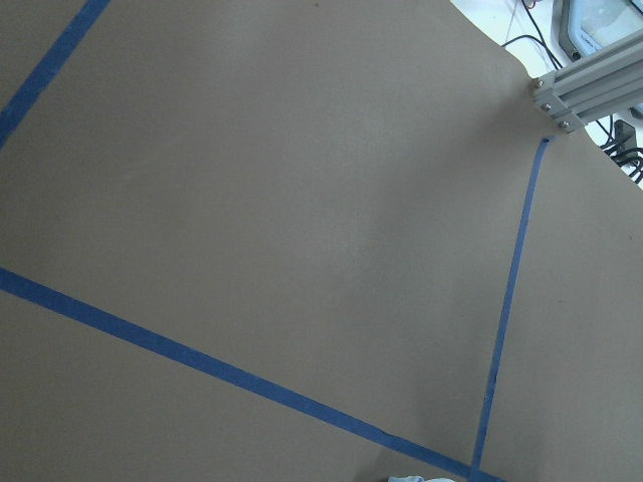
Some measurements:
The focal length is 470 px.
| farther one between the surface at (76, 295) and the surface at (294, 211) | surface at (294, 211) |
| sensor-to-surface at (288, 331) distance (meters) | 0.313 |
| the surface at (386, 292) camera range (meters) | 0.360 |
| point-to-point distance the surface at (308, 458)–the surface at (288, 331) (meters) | 0.083 |
